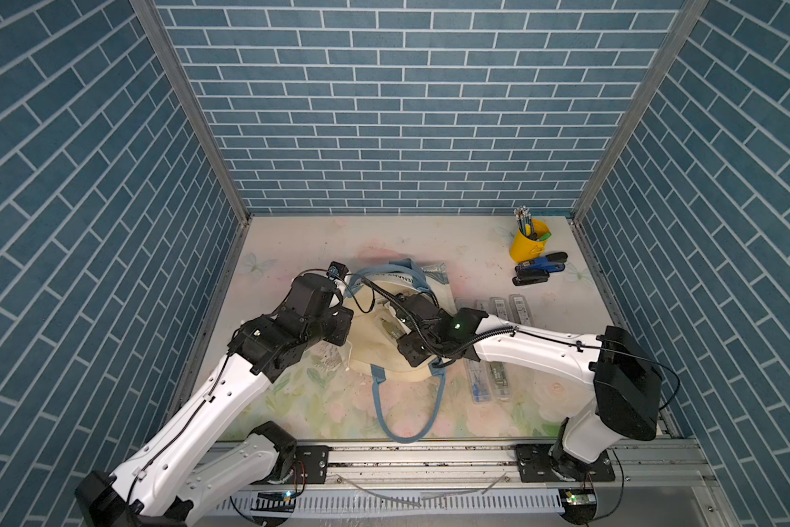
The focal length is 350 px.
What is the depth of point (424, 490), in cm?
72.5
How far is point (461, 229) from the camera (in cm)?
122.3
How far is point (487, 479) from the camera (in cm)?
74.5
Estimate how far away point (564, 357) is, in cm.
48.4
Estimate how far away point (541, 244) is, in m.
1.039
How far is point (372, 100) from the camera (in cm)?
95.9
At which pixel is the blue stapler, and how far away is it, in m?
(555, 261), 1.072 m
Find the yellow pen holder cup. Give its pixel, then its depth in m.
(523, 249), 1.046 m
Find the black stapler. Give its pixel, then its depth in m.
(524, 276), 1.048 m
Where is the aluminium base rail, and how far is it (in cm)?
(384, 484), 73.7 cm
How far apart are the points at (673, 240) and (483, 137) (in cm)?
55.1
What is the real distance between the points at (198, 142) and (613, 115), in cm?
119.4
